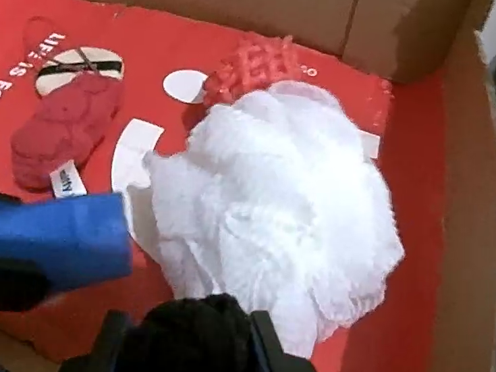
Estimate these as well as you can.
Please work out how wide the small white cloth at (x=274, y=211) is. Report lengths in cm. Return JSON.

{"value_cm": 8.4}

